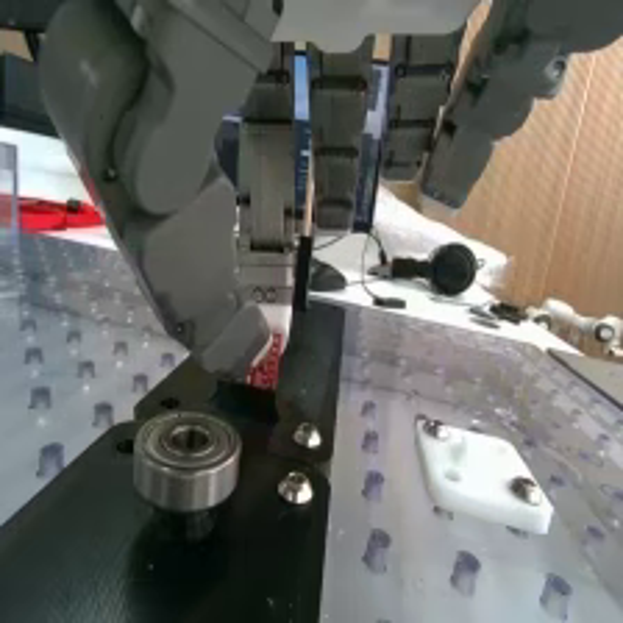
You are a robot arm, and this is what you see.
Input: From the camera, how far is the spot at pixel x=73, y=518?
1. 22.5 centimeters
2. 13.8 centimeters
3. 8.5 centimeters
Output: 3
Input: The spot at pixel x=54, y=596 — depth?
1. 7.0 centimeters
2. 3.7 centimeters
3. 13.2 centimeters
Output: 1
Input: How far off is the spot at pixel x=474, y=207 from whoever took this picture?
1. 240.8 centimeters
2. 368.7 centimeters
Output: 1
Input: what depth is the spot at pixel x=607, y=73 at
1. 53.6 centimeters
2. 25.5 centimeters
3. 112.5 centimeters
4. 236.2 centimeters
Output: 4
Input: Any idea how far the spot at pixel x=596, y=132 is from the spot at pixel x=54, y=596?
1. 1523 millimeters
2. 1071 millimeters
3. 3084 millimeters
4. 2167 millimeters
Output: 3
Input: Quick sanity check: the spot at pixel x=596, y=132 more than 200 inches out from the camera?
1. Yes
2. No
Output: 2
